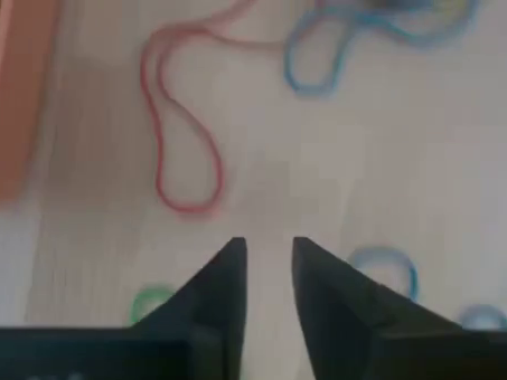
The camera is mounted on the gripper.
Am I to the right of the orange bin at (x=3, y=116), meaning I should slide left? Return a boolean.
True

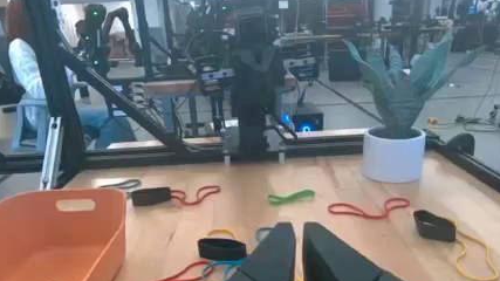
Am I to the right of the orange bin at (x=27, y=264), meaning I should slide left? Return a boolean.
True

